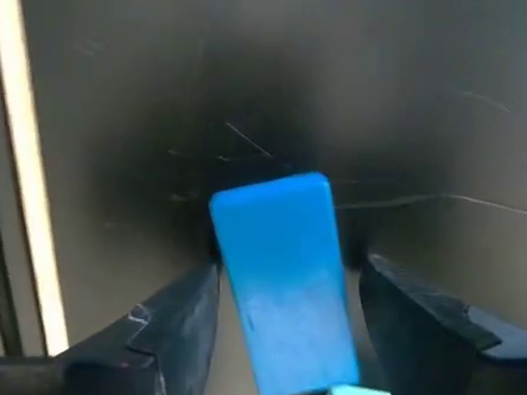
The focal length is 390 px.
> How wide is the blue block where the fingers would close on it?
Roughly 2.9 centimetres.
